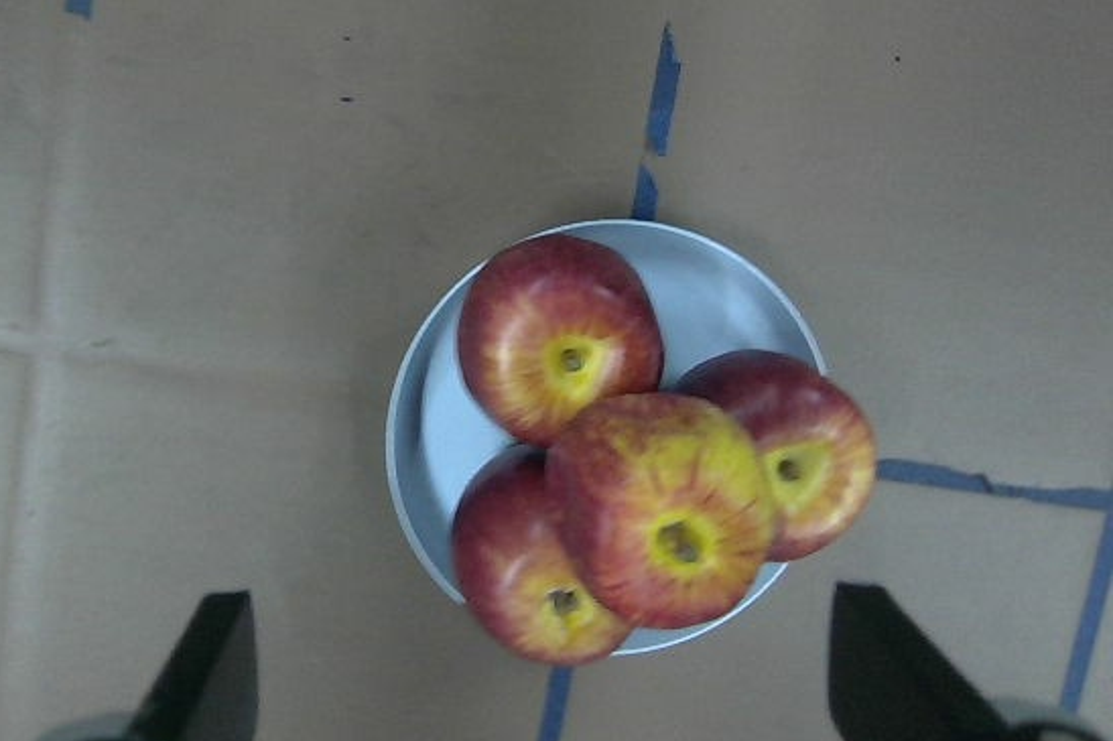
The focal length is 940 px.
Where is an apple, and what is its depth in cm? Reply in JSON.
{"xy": [813, 433], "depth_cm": 33.4}
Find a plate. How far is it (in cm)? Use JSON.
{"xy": [717, 305], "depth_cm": 39.2}
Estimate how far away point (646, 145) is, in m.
0.387
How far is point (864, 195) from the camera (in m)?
0.395
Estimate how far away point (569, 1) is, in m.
0.379
